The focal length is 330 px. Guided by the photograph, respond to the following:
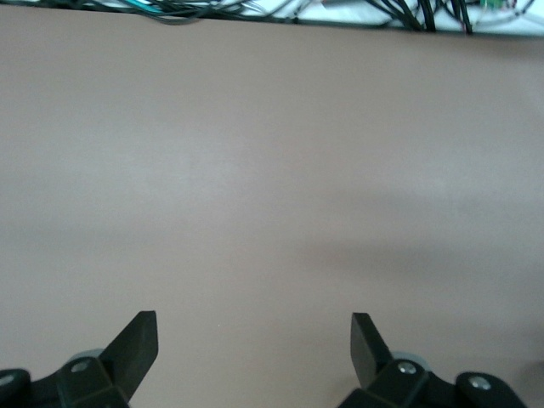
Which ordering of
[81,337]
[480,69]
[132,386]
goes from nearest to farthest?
[132,386] < [480,69] < [81,337]

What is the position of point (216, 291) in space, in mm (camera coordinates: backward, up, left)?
(-517, -131, 92)

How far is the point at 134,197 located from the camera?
0.511m

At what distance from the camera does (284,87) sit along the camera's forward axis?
495 millimetres

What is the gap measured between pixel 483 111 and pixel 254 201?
1.210 feet

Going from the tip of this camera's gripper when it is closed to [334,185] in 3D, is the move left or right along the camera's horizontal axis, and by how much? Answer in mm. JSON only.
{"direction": "right", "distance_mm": 101}

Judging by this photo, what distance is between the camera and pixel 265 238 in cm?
51.0

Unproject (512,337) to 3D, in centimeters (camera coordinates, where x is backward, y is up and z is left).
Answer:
(-50.9, -20.3, -37.1)

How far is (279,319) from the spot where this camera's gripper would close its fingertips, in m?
0.371

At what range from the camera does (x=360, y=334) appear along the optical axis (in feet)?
0.432

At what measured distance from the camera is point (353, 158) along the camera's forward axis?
49.9cm

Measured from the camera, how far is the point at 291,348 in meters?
0.519

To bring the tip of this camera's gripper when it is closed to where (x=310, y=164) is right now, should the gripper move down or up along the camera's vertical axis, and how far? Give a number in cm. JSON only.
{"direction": "up", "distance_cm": 12.8}

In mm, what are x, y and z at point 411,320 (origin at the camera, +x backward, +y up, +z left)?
(-511, -175, -214)

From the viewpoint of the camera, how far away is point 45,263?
0.521 m

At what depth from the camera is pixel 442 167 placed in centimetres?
49.6

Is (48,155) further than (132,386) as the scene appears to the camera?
Yes

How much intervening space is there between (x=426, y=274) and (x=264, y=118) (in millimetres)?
345

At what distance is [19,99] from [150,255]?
1.032ft

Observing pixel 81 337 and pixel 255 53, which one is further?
pixel 81 337

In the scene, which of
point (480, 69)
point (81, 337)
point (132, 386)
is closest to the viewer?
point (132, 386)

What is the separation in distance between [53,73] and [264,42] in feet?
1.080

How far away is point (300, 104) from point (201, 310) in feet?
1.160

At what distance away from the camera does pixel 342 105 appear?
0.494m

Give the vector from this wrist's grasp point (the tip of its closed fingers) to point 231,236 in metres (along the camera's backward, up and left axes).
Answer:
(-0.347, 0.017, 0.056)

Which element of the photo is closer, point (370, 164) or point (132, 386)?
point (132, 386)

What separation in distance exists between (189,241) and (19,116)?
33.0cm
